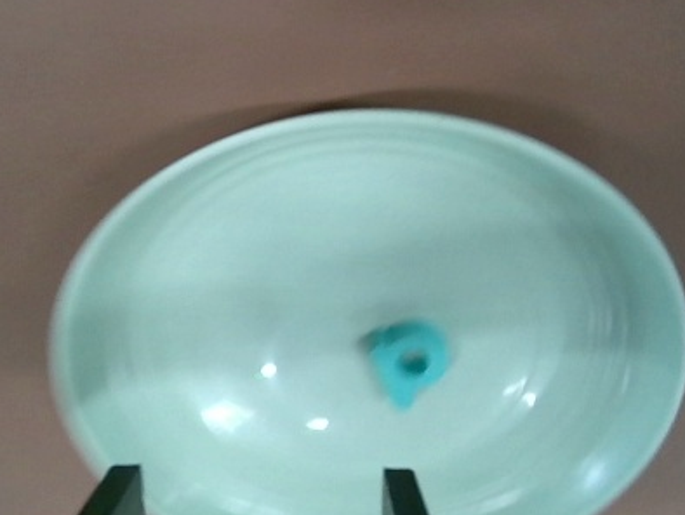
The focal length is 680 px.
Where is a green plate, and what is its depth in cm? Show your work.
Location: (186, 274)
Opposite edges: (57, 407), (680, 284)
Apparent span = √((680 - 57)² + (407 - 284)²) = 635 px
True span ≈ 21.0 cm
Depth = focal length × true span / apparent span = 680 × 21.0 / 635 = 22.5 cm
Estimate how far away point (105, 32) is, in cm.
18.3
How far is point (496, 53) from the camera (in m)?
0.181
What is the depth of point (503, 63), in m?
0.182
